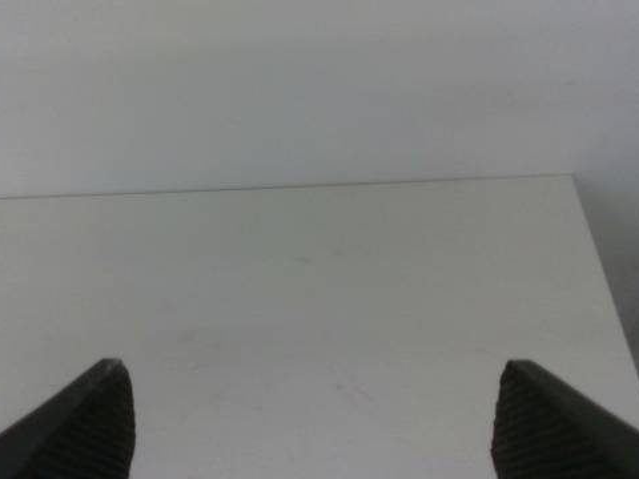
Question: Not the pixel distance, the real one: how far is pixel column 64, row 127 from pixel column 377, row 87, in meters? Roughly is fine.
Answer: 0.30m

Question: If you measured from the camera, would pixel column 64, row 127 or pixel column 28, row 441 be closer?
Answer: Pixel column 28, row 441.

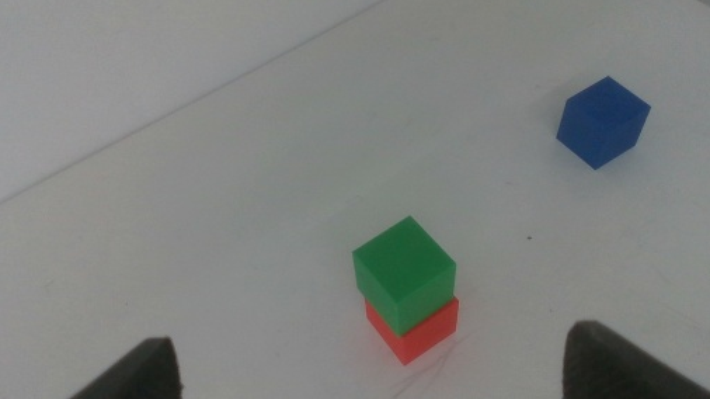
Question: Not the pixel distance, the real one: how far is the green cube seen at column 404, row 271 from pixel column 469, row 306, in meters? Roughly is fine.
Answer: 0.12m

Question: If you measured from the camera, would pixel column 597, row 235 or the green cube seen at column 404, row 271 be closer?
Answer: The green cube seen at column 404, row 271.

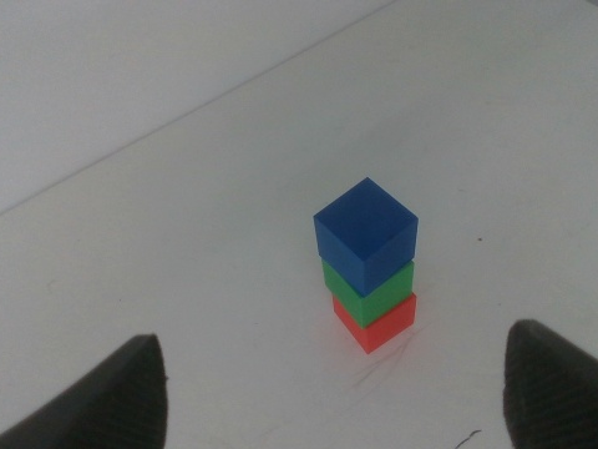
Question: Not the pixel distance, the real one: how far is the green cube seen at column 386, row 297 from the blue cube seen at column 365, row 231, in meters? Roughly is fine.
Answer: 0.07m

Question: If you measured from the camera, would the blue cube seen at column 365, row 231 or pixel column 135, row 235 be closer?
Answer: The blue cube seen at column 365, row 231.

